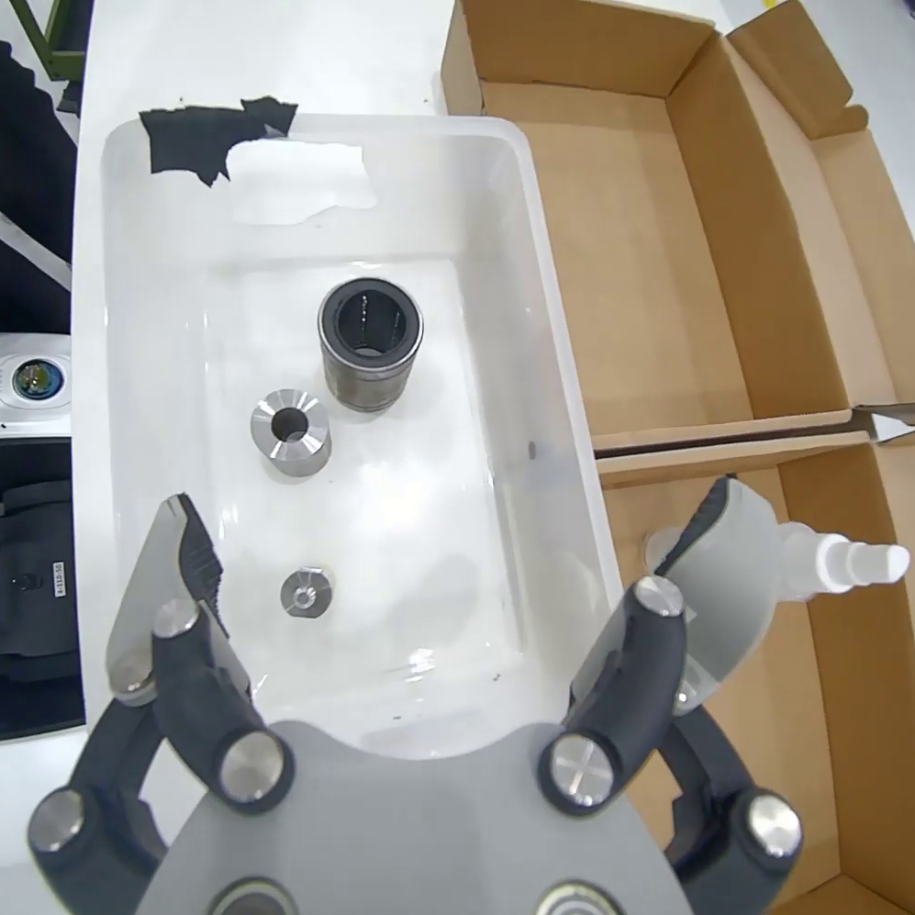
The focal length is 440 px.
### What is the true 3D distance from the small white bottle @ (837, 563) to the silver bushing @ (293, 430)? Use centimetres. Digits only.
26.0

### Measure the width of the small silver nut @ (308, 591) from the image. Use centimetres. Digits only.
2.7

